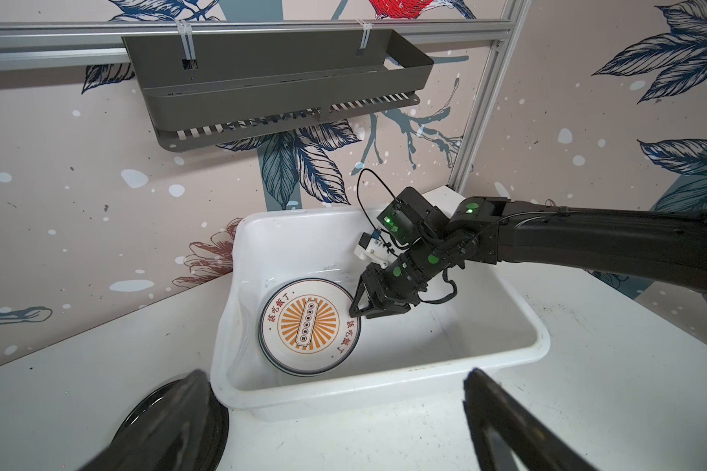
Distance, please: fingertips to the cream round plate located at 309,332. Give it in centimeters. Tell me briefly. -> I'd put it at 40.0 cm.
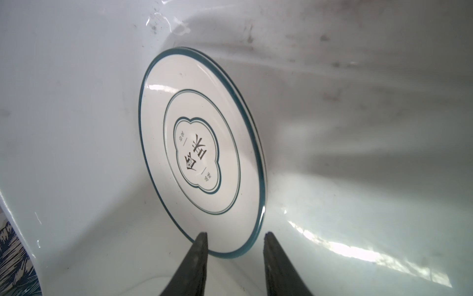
Distance, please: fingertips to the cream plate located at 202,153. Give it in centimeters. Tell me briefly. -> I'd put it at 7.5 cm.
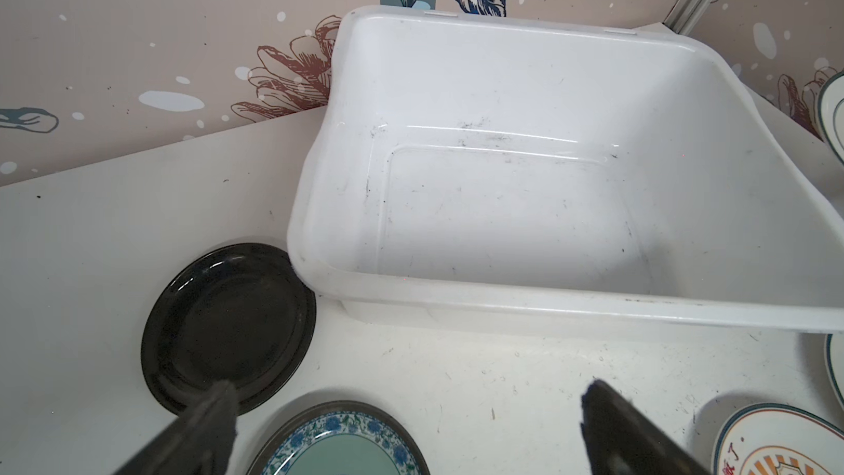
Distance, please: fingertips to the cream round plate located at 789,462. Give it in centimeters. Tell me briefly. -> I'd put it at 43.4 cm.
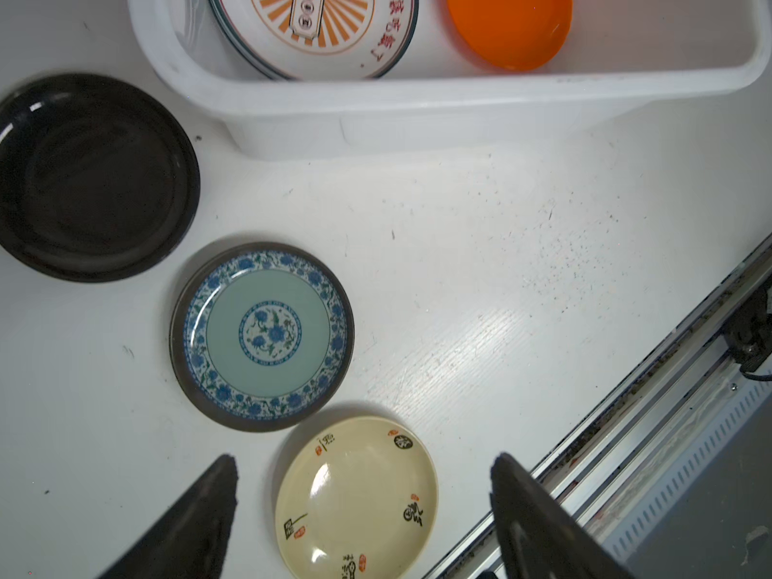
Distance, please: fingertips to the orange plate located at 515,33. Give it in centimeters. Tell me briefly. -> I'd put it at 42.8 cm.
